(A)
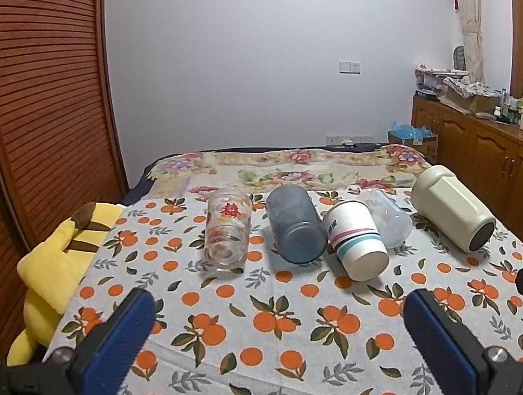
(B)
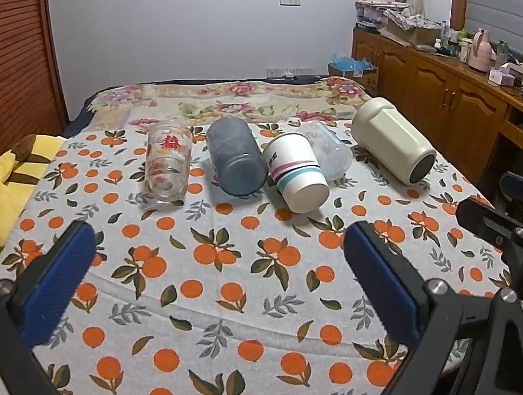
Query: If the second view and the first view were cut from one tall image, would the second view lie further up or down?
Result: down
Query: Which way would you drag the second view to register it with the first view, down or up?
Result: down
